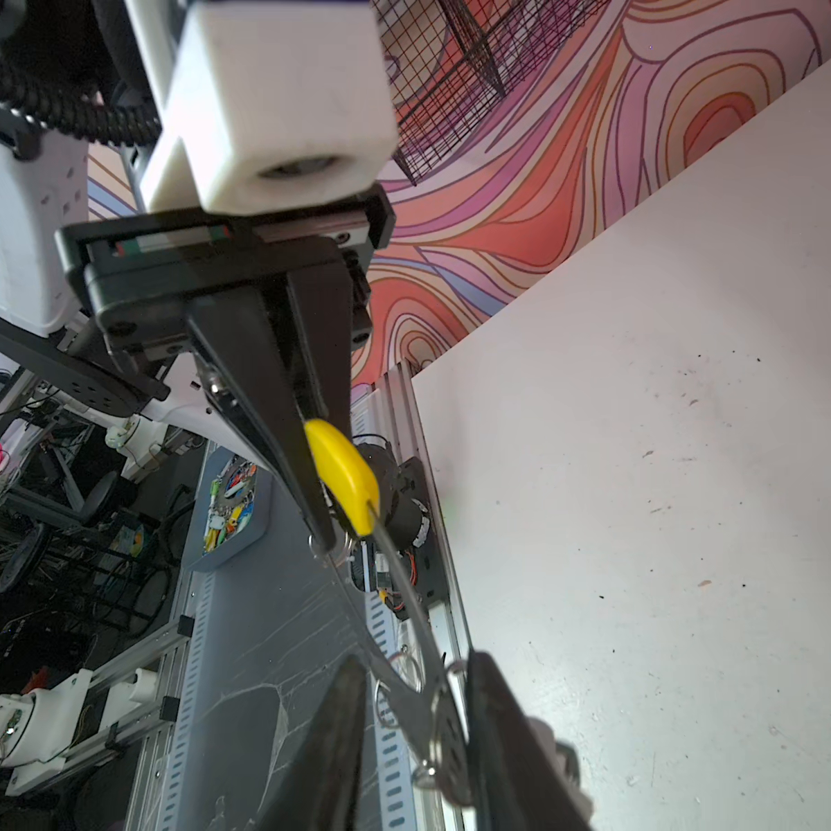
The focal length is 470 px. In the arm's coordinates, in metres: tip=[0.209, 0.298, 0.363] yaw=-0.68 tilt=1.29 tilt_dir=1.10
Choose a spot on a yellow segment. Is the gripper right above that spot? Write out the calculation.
Yellow segment: at (345, 471)
Where the gripper would land: (715, 813)
Gap right in the picture ≈ -0.004 m
Gap up in the picture ≈ 0.039 m
Picture right, in the arm's axes = (cos(yaw), sin(yaw)) = (cos(-0.68), sin(-0.68)) = (0.778, -0.629)
Picture up, in the arm's axes = (-sin(yaw), cos(yaw)) = (0.629, 0.778)
Move = gap right * picture right + gap up * picture up = -0.004 * (0.778, -0.629) + 0.039 * (0.629, 0.778) = (0.021, 0.033) m
Target = tip + move = (0.209, 0.298) + (0.021, 0.033) = (0.230, 0.331) m
Length of the move = sqrt(0.021^2 + 0.033^2) = 0.039 m
Lined up (within 0.02 m)? 0.039 >= 0.02, so no
